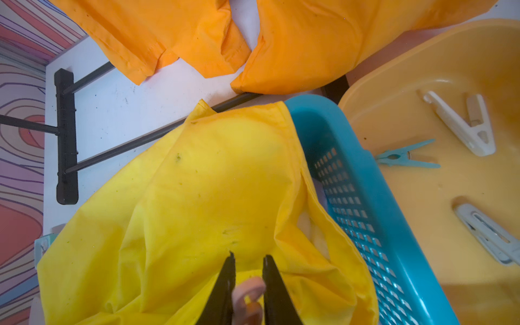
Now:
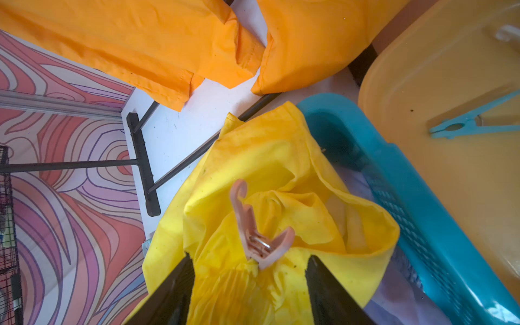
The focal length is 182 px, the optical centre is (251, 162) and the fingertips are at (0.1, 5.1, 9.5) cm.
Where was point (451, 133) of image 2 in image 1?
[390, 161]
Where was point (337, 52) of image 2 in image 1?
[325, 68]
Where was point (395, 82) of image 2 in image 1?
[357, 111]
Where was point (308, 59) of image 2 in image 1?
[296, 68]
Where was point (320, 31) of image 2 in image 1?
[315, 44]
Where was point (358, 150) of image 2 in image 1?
[332, 156]
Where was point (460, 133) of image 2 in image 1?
[396, 162]
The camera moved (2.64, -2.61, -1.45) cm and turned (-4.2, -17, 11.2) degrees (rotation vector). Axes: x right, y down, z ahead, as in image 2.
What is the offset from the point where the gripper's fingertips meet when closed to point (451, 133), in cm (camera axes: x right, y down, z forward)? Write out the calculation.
In image 1: (390, 161)
Lens distortion: small
With the camera's turn undone = (390, 161) rotated by (4.2, 17, -11.2) degrees = (501, 101)
Disparity in x = 501 − 451 = 50 px
Pixels from centre = 501 − 251 = 250 px
Depth = (focal length × move right − pixels from centre × move ahead) / disparity = (182 × 2.64 − 250 × (-1.45)) / 50 = (480.48 − (-362.5)) / 50 = 842.98 / 50 = 16.9 cm
Right of the camera ≈ 18.6 cm
Down from the camera ≈ -2.5 cm
Offset = (right, down, depth) − fingertips = (18.6, -2.5, 16.9) − (0.1, 5.1, 9.5) = (18.5, -7.6, 7.4) cm
If I closed now, would that point be between the fingertips? no
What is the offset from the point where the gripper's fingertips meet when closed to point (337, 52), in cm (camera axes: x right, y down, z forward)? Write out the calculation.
In image 1: (325, 68)
Lens distortion: small
With the camera's turn undone = (325, 68) rotated by (4.2, 17, -11.2) degrees = (377, 10)
Disparity in y = 10 − 52 = -42 px
Pixels from centre = 10 − 162 = -152 px
Depth = (focal length × move down − pixels from centre × move ahead) / disparity = (182 × (-2.61) − (-152) × (-1.45)) / (-42) = (-475.02 − 220.4) / (-42) = -695.42 / (-42) = 16.6 cm
Right of the camera ≈ 7.9 cm
Down from the camera ≈ -9.4 cm
Offset = (right, down, depth) − fingertips = (7.9, -9.4, 16.6) − (0.1, 5.1, 9.5) = (7.8, -14.5, 7.1) cm
If I closed now, would that point be between the fingertips? no
